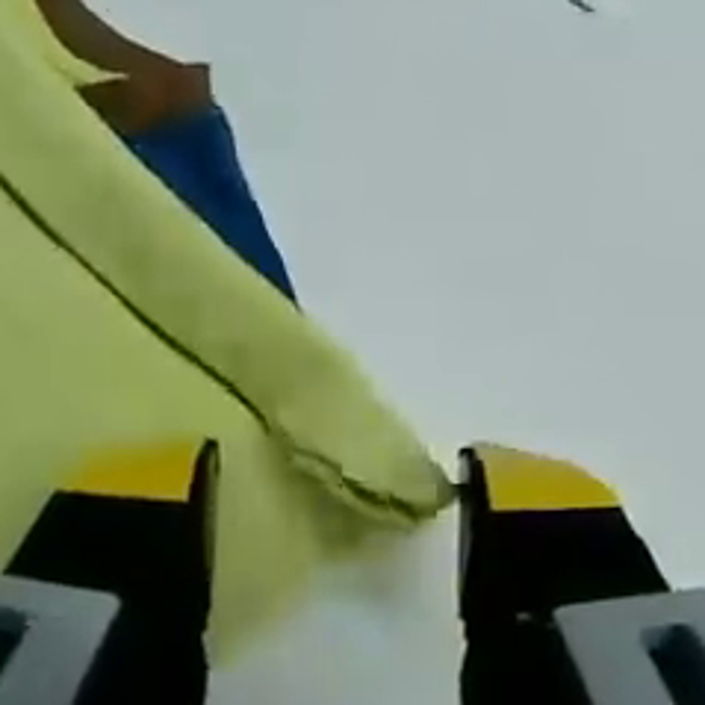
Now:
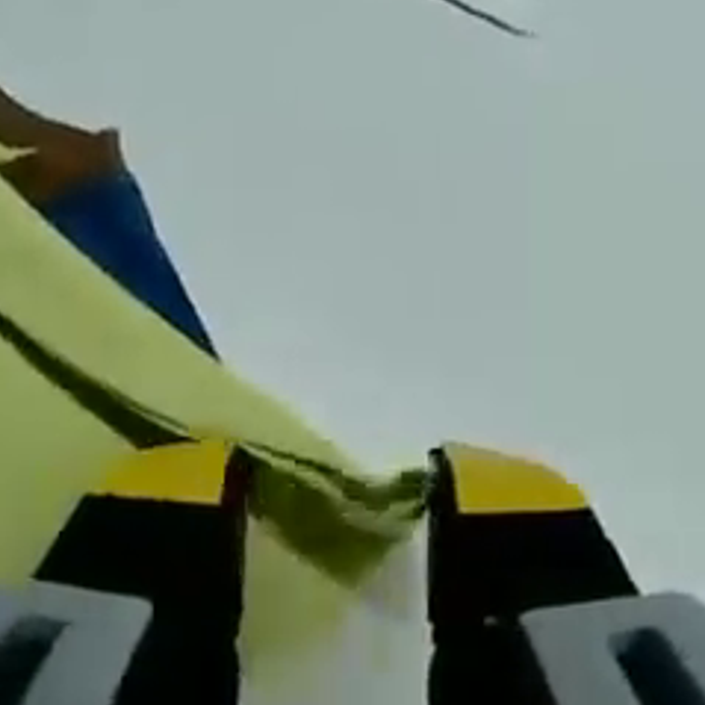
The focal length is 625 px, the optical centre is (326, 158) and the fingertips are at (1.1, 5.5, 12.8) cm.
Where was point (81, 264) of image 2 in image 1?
[164, 197]
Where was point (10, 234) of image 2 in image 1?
[90, 162]
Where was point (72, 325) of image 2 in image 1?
[152, 262]
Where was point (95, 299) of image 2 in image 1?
[178, 236]
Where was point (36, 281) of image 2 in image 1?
[116, 213]
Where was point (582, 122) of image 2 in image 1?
[645, 110]
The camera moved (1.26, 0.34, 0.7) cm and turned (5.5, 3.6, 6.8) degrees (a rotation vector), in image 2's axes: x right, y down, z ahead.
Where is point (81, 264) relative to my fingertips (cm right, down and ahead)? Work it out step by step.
Same point in image 1: (164, 197)
Lens distortion: too large to triangulate
Depth by eye: about 14.2 cm
Right of the camera: about -6.0 cm
Down from the camera: about 2.6 cm
Offset = (right, down, depth) - fingertips = (-6.0, 2.6, 14.2) - (1.1, 5.5, 12.8) = (-7.1, -2.9, 1.4) cm
If I closed now, would that point be between the fingertips? no
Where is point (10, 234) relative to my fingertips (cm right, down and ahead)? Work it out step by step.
Same point in image 1: (90, 162)
Lens distortion: too large to triangulate
Depth by eye: about 14.3 cm
Right of the camera: about -8.0 cm
Down from the camera: about 1.9 cm
Offset = (right, down, depth) - fingertips = (-8.0, 1.9, 14.3) - (1.1, 5.5, 12.8) = (-9.1, -3.6, 1.5) cm
If I closed now, would that point be between the fingertips? no
